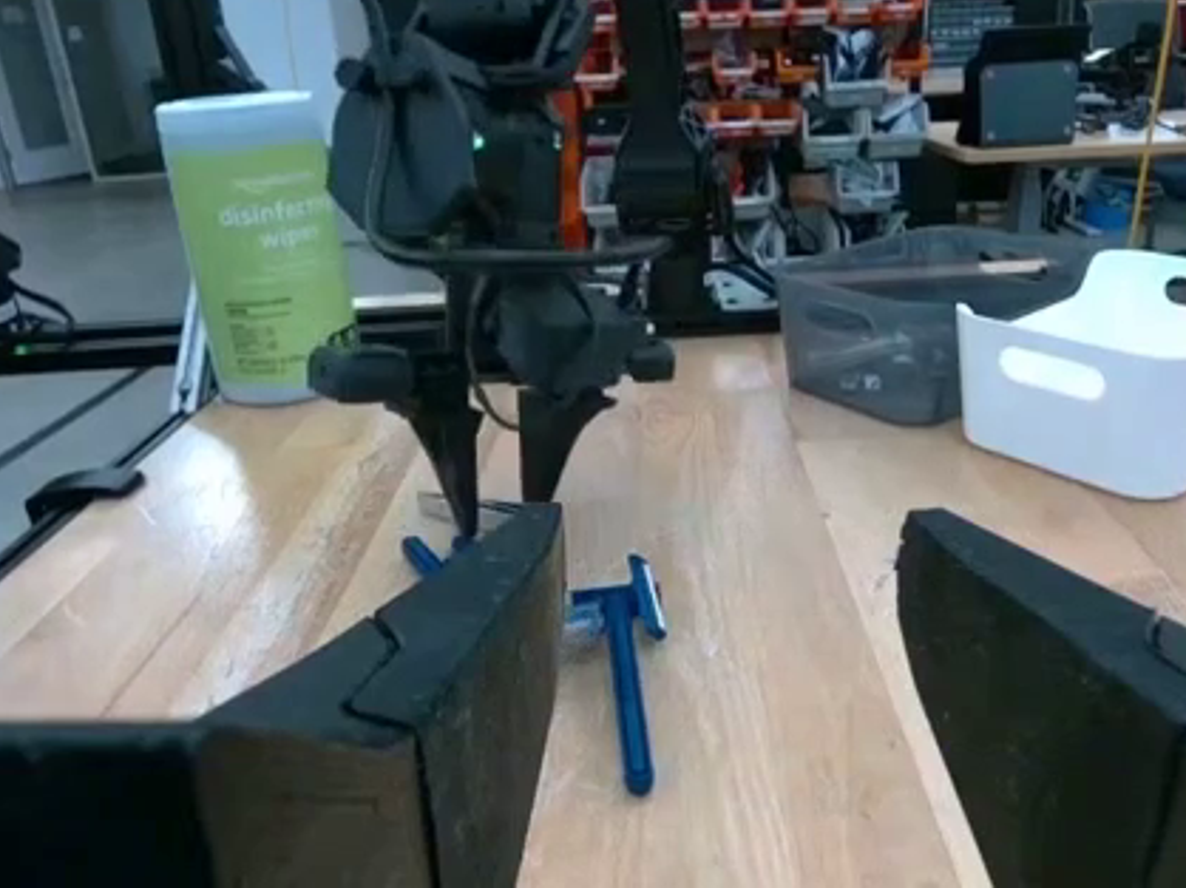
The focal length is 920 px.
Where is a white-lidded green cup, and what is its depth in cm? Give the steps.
Location: (245, 137)
Opposite edges: (232, 95), (298, 397)
Size in the image = √((298 - 232)² + (397 - 95)²) = 309 px
Actual size ≈ 20.8 cm
Distance from the camera = focal length × actual size / size in the image = 920 × 20.8 / 309 = 61.9 cm
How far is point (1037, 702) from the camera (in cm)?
7.3
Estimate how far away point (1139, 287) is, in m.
0.614
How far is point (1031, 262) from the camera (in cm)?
66.3
